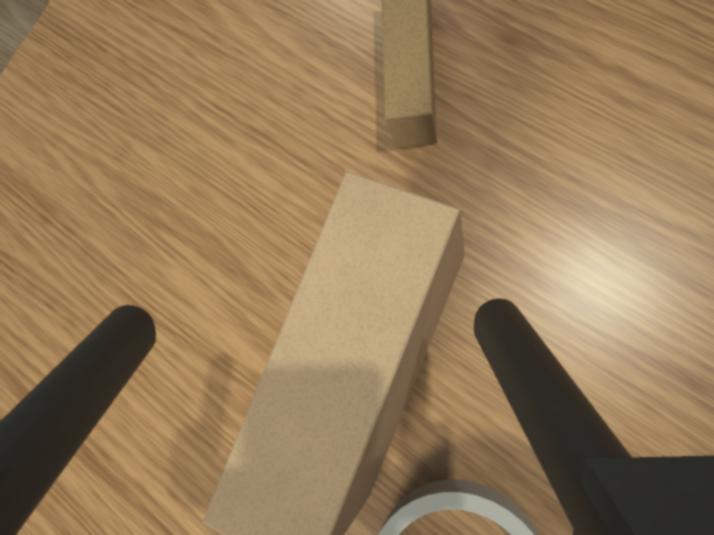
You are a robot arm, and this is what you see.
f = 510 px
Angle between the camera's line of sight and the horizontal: 75 deg
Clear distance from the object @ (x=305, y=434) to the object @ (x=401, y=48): 0.050 meters
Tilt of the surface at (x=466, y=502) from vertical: 90 deg
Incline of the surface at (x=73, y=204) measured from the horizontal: 0 deg
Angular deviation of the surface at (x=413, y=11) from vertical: 90 deg
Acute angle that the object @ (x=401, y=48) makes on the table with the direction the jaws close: 90 deg
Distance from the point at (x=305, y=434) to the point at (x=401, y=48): 0.203 meters
